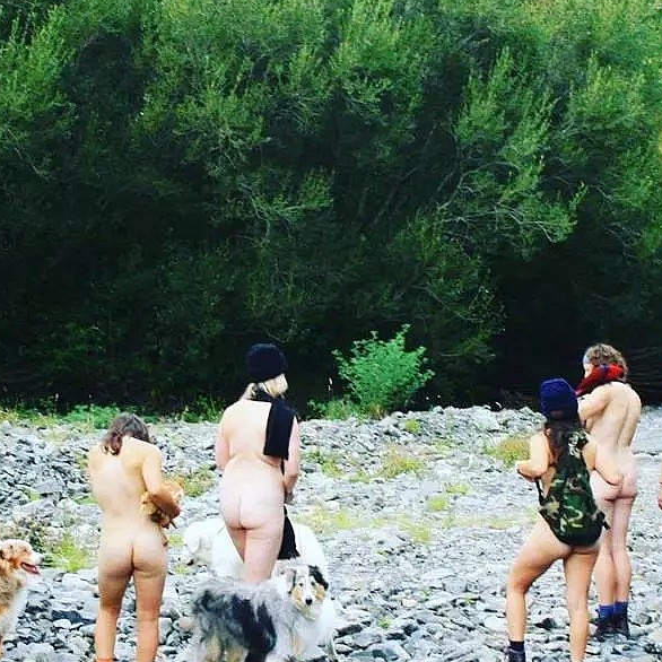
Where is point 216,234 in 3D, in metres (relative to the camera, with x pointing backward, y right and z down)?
(-27.41, -2.07, -1.74)

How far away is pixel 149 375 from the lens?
89.3 feet

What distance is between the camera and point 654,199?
30619mm

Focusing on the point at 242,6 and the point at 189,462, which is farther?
the point at 242,6

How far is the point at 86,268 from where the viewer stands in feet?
91.1

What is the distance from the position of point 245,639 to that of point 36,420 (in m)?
14.7

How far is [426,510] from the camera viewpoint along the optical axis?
16.5 metres

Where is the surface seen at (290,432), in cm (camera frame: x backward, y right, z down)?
(-850, -22, 57)

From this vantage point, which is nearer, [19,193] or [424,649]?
[424,649]

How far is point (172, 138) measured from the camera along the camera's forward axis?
26.5 metres

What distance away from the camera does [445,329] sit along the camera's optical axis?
28.2 meters

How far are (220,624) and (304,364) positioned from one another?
20.2m

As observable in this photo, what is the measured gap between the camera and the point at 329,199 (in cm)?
2681

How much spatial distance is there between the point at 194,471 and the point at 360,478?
7.41 ft

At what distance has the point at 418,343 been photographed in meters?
28.2

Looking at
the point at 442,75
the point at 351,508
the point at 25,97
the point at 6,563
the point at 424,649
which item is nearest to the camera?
the point at 6,563

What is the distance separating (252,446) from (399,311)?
19559mm

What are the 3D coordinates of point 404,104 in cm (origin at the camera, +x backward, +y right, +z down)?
(-2776, 135, -413)

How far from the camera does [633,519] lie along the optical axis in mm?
16302

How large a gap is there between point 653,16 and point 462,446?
13.5m

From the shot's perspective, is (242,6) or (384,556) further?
(242,6)

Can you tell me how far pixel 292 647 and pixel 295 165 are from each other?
19846mm

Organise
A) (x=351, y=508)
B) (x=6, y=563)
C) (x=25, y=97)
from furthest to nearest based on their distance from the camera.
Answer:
1. (x=25, y=97)
2. (x=351, y=508)
3. (x=6, y=563)
